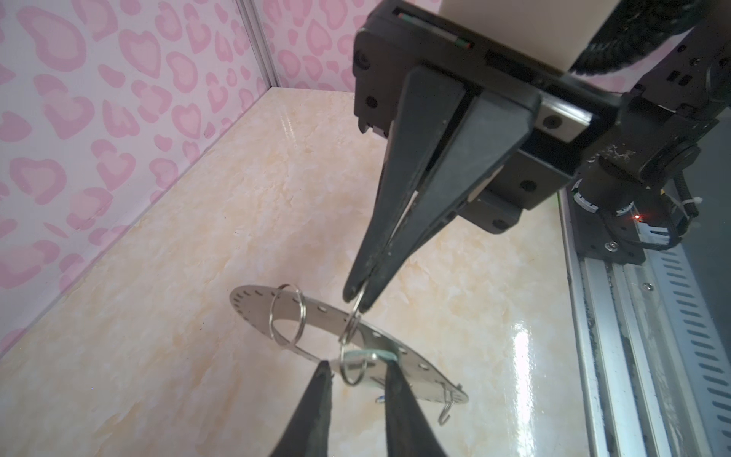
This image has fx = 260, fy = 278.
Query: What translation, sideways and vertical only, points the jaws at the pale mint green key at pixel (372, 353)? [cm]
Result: The move is 0.5 centimeters to the right and 0.4 centimeters up.
